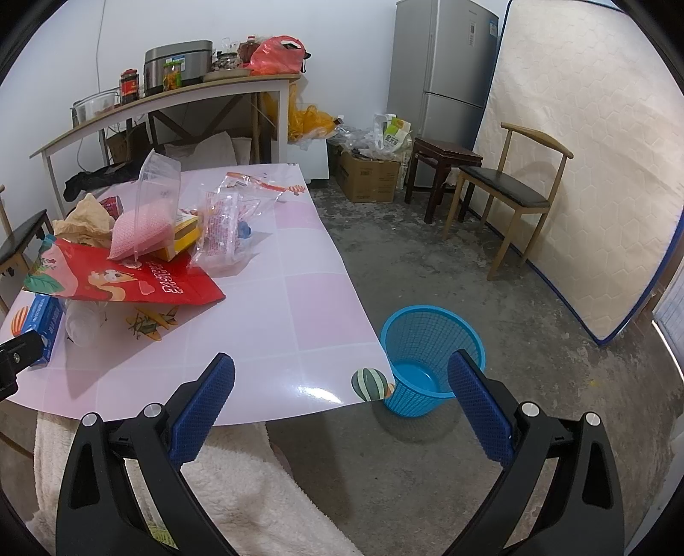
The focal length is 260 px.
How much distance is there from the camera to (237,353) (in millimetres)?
203

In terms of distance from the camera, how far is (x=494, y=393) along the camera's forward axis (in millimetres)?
73

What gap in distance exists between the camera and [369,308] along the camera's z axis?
91.2cm

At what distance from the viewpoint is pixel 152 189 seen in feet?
0.718

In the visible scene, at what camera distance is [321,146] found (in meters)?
1.584

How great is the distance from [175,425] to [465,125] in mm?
2090

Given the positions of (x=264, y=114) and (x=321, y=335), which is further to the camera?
(x=264, y=114)

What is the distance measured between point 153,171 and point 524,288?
140.8cm

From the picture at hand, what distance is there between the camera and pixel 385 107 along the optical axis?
1891 mm

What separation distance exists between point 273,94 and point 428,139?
3.452 ft

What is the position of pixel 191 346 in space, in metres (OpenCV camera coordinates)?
(-0.130, 0.056, 0.201)

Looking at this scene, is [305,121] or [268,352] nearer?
[268,352]

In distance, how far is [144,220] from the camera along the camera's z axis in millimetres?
227

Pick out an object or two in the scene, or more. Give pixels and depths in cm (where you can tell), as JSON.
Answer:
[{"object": "leaning mattress", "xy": [599, 171]}, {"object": "blue mesh bin", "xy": [432, 355]}, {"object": "fridge", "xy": [445, 81], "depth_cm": 126.3}, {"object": "dark stool", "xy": [445, 158], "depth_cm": 116.9}]

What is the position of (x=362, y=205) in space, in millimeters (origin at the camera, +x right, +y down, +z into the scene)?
(138, -470, 1545)

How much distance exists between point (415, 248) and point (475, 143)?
1.049 m

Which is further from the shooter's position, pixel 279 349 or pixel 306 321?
pixel 306 321

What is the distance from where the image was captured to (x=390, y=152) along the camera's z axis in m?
1.450
